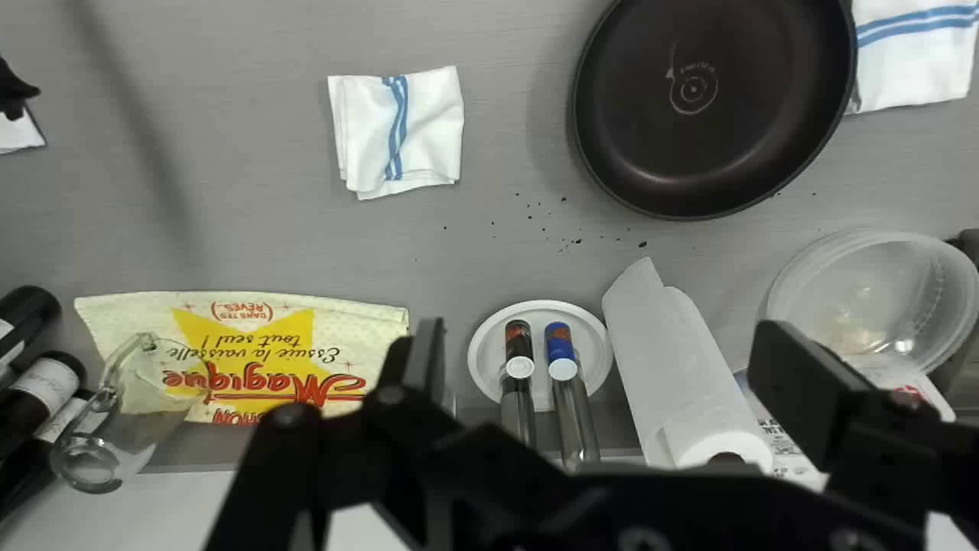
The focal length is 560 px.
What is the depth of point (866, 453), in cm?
9.4
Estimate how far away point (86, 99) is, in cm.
71.3
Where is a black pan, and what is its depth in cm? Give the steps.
Location: (714, 99)
Edges: (570, 110), (844, 110)
Apparent span = 844 - 570 = 274 px
Actual span ≈ 30.1 cm
Depth = focal length × actual span / apparent span = 560 × 30.1 / 274 = 61.5 cm
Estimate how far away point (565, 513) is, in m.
0.08
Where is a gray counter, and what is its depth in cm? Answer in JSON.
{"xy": [268, 229], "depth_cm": 79.7}
